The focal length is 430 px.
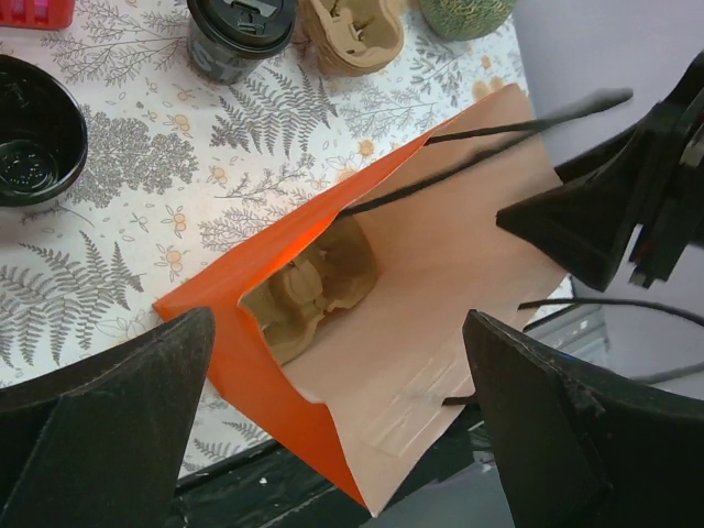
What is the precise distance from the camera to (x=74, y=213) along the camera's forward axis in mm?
362

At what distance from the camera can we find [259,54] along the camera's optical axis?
356mm

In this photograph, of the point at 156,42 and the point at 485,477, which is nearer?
the point at 156,42

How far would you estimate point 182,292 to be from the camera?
0.359 metres

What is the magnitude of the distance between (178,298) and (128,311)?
0.070 meters

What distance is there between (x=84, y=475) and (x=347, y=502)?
44.5 cm

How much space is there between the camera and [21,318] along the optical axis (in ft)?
1.107

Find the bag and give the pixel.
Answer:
(275,374)

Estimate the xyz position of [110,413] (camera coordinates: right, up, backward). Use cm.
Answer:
(-4.6, -2.9, -8.4)

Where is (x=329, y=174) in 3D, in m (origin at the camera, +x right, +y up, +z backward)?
(-0.016, 0.106, -0.489)

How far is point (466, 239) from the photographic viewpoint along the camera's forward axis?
350 mm

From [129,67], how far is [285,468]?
413 millimetres

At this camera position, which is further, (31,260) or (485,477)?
(485,477)

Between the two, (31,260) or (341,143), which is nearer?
(31,260)

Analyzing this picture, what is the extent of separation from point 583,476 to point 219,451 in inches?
15.28

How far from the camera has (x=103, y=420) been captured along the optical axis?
0.269ft

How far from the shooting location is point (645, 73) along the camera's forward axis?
0.586 m

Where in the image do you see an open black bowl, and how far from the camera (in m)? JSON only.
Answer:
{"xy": [33, 138], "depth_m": 0.330}

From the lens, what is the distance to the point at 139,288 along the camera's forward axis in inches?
15.03

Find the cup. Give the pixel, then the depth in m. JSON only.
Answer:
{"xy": [240, 33], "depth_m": 0.338}
